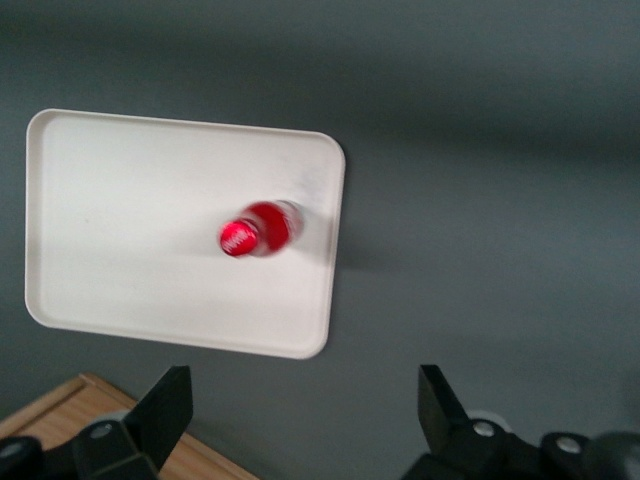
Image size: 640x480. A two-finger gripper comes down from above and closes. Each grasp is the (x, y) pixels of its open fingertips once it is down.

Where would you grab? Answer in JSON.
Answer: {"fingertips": [[212, 210], [291, 245]]}

